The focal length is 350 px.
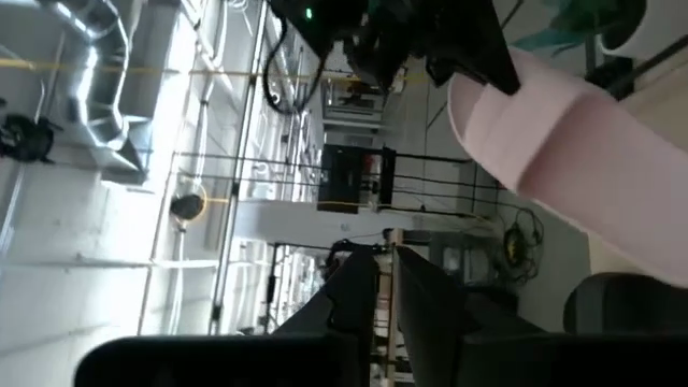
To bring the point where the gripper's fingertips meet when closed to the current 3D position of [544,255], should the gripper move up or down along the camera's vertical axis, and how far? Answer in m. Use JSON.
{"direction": "down", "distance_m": 0.353}

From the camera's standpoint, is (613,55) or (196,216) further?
(196,216)

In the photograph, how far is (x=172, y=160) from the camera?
349.4 centimetres

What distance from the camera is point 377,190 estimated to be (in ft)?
10.04

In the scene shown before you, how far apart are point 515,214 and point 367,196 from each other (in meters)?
1.20

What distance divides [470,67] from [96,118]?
2.09 m

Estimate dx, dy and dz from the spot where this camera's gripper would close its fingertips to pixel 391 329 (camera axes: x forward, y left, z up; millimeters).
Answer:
(2527, -332, -988)

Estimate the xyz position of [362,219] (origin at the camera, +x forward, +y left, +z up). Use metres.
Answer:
(3.376, -0.155, -0.222)

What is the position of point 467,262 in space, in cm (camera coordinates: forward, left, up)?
(286.7, -99.4, -54.4)

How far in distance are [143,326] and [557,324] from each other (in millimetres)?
3545

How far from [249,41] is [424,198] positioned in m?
2.65

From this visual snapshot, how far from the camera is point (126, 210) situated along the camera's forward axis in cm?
289.8

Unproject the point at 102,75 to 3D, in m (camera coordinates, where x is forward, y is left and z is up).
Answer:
(1.855, 1.316, 0.653)

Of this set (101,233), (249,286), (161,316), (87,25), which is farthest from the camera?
(249,286)

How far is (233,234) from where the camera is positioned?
3.53m

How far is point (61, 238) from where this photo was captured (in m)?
2.23

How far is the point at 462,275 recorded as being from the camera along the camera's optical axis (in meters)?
2.78

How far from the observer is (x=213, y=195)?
4.09m

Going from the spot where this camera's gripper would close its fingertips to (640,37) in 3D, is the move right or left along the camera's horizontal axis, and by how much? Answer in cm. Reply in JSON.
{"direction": "right", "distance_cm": 42.5}

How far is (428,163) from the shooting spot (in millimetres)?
3567

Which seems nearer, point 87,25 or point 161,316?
point 87,25

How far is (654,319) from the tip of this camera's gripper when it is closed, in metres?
0.38

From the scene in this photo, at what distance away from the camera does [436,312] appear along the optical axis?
0.219 feet

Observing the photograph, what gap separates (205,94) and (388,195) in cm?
227.0

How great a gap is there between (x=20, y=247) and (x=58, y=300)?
0.54 meters

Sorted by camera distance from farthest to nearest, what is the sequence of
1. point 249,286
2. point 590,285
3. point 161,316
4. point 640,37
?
point 249,286 → point 161,316 → point 640,37 → point 590,285

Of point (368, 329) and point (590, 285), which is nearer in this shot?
point (368, 329)
